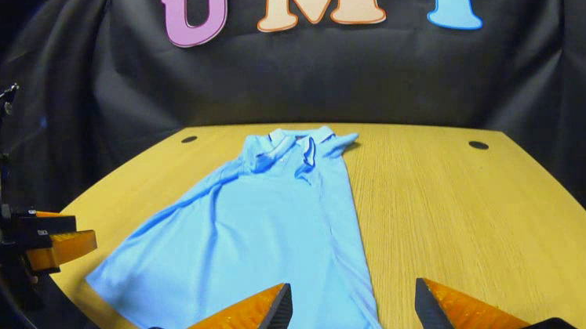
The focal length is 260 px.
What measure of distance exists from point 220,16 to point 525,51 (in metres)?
0.954

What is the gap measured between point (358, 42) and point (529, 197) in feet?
1.975

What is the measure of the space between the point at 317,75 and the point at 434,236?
0.589 metres

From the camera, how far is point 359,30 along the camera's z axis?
58.7 cm

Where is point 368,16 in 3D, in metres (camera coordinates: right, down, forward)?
(0.176, -0.473, 0.559)

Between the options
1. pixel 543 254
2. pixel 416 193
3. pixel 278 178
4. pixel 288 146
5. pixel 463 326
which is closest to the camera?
pixel 463 326

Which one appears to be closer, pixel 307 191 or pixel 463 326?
pixel 463 326

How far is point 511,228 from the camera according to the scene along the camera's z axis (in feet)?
0.802

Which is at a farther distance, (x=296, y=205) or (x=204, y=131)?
(x=204, y=131)

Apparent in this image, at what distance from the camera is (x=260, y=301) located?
117 mm

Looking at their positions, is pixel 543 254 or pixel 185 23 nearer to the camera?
pixel 543 254

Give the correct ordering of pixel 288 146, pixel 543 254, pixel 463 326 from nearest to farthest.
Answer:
pixel 463 326 → pixel 543 254 → pixel 288 146

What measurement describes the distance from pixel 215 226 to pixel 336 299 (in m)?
0.213

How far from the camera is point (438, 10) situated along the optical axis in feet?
1.596

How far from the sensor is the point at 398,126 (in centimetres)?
66.6

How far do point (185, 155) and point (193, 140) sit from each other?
0.117 m

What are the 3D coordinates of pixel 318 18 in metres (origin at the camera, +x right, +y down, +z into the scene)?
(0.042, -0.468, 0.595)

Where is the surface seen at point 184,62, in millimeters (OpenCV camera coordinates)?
(-376, -376, 709)

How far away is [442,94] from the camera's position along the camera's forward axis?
60.8 cm

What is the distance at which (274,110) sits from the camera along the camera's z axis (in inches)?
30.78

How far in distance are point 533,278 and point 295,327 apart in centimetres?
28.7

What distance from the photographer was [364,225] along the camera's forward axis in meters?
0.322

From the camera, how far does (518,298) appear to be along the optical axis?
14.9 centimetres
